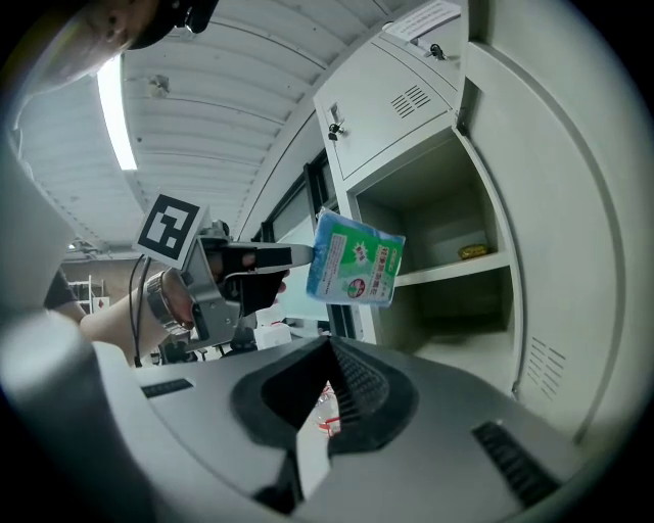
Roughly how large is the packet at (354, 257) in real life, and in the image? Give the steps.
Physical size ~ 11.4 cm
Endpoints: (343, 304), (363, 224)
Apparent size = sqrt((363 - 343)**2 + (304 - 224)**2) = 82 px
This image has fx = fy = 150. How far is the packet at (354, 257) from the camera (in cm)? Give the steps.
Distance = focal length * physical size / apparent size = 150 * 11.4 / 82 = 20.9 cm
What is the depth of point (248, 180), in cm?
210.3
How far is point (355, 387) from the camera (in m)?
0.068
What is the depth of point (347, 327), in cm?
149.6
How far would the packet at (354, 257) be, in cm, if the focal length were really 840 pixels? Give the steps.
Distance = focal length * physical size / apparent size = 840 * 11.4 / 82 = 116.8 cm
